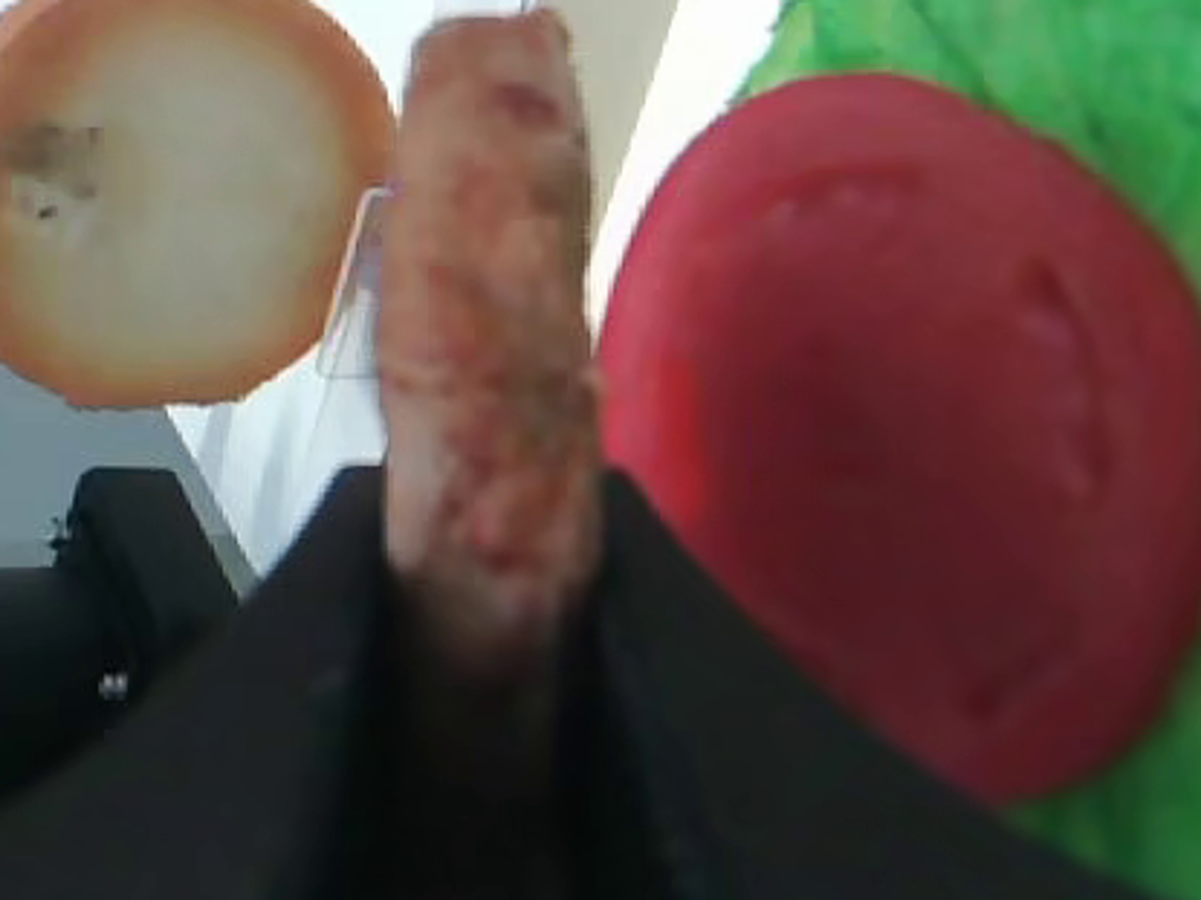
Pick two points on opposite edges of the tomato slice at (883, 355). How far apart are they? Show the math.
Real span ≈ 8.1 cm
Edge pixels: (683, 155), (1185, 656)
Span in the image = √((1185 - 683)² + (656 - 155)²) = 709 px
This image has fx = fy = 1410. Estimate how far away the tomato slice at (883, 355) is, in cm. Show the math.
Distance from the camera = focal length × real span / span in the image = 1410 × 8.1 / 709 = 16.1 cm
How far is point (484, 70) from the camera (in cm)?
10.7
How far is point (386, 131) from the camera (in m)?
0.297
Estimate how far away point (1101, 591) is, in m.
0.137
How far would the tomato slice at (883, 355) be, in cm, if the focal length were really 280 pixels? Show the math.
Distance from the camera = focal length × real span / span in the image = 280 × 8.1 / 709 = 3.2 cm
